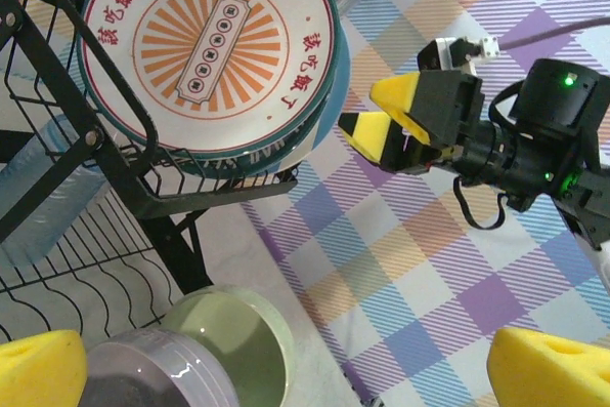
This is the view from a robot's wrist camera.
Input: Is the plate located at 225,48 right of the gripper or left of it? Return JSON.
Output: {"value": "left"}
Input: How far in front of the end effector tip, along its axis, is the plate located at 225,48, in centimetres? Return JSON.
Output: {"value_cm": 27.1}
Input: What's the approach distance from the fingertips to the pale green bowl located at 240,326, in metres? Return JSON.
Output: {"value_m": 0.279}
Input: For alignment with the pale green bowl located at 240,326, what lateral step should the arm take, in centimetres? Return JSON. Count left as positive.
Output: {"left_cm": 4.9}
